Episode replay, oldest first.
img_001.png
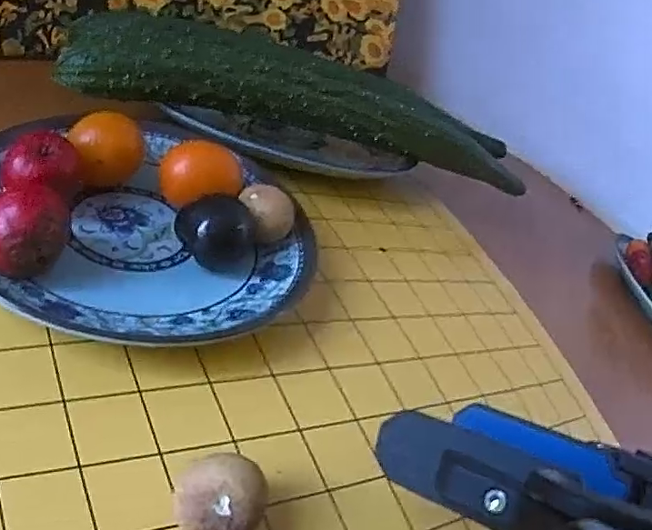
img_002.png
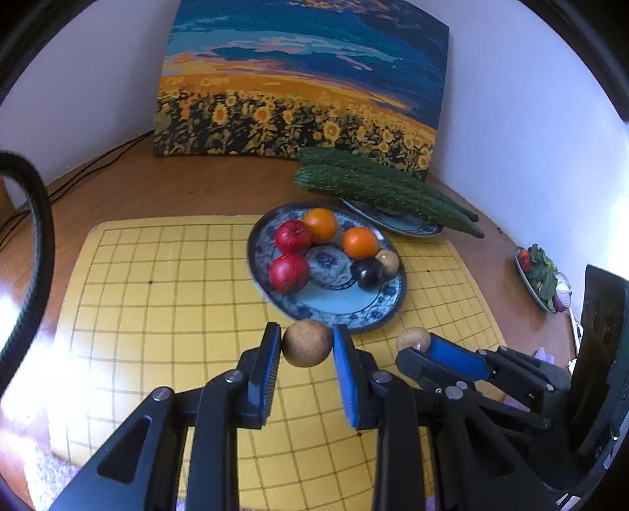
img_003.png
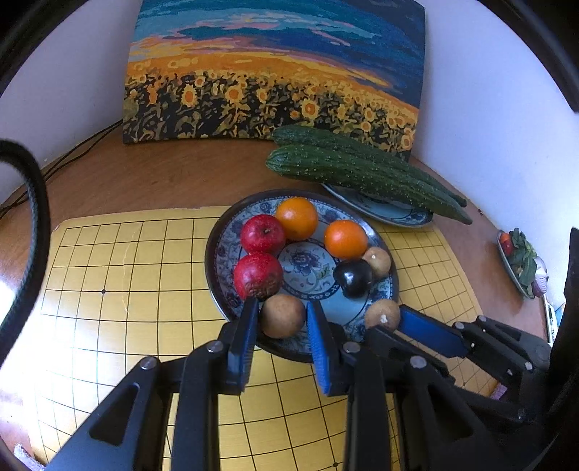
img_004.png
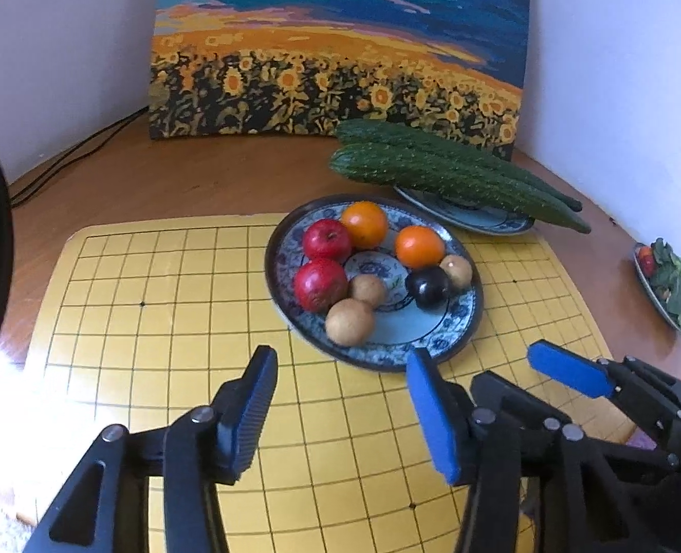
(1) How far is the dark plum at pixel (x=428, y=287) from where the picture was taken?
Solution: 7.4 inches
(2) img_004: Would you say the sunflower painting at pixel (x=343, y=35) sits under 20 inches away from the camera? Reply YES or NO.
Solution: YES
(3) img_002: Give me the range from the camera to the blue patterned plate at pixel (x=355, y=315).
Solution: 7.5 inches
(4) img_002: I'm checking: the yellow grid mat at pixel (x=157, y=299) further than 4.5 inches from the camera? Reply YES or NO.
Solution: YES
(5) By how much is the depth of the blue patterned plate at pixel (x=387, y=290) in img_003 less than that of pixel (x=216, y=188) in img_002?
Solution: 4.4 inches
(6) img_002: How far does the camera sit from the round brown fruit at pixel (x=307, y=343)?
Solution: 4.4 inches
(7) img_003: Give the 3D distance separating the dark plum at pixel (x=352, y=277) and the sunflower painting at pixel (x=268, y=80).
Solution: 11.0 inches
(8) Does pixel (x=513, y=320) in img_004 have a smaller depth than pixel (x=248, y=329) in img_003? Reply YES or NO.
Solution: NO
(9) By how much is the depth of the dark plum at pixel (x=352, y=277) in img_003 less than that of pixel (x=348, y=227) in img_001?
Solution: 5.7 inches
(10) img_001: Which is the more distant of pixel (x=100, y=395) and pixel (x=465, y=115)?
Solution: pixel (x=465, y=115)
